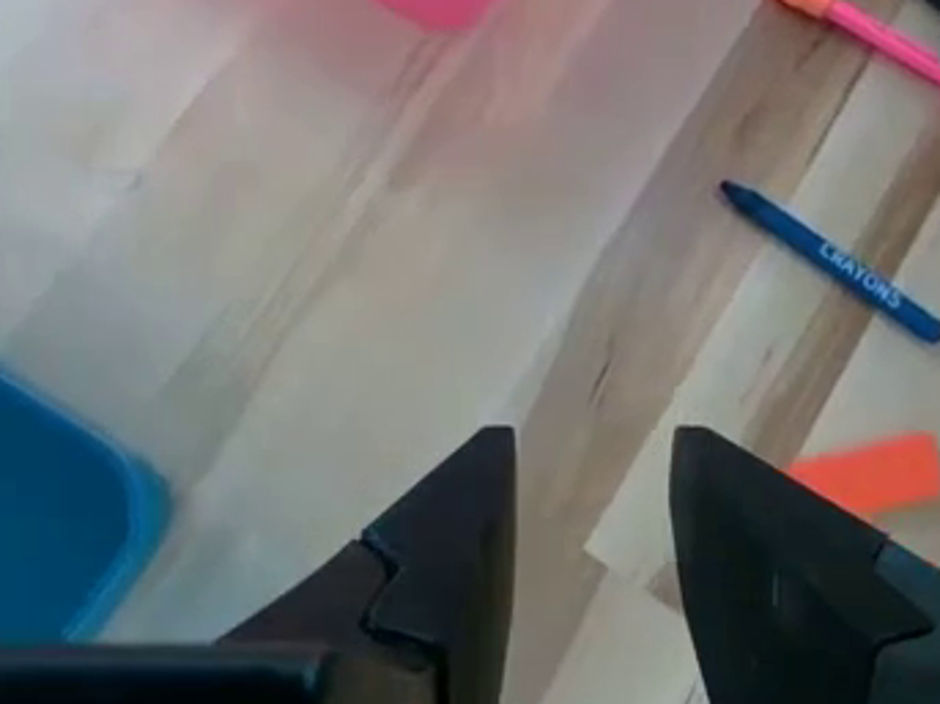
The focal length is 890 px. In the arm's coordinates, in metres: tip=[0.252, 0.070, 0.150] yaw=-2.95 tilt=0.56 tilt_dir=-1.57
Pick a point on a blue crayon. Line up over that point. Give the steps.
Blue crayon: pixel (831, 264)
Spot straight below the gripper: (499, 490)
Error right in the picture ≈ 0.110 m
Error up in the picture ≈ 0.073 m
Picture right, in the arm's axes = (cos(yaw), sin(yaw)) = (cos(-2.95), sin(-2.95)) = (-0.982, -0.190)
Picture up, in the arm's axes = (-sin(yaw), cos(yaw)) = (0.190, -0.982)
Move = error right * picture right + error up * picture up = 0.110 * (-0.982, -0.190) + 0.073 * (0.190, -0.982) = (-0.094, -0.093) m
Target = tip + move = (0.252, 0.070) + (-0.094, -0.093) = (0.158, -0.023) m
Distance to move = sqrt((-0.094)^2 + (-0.093)^2) = 0.132 m
Lined up already (within 0.02 m)? 0.132 >= 0.02, so no
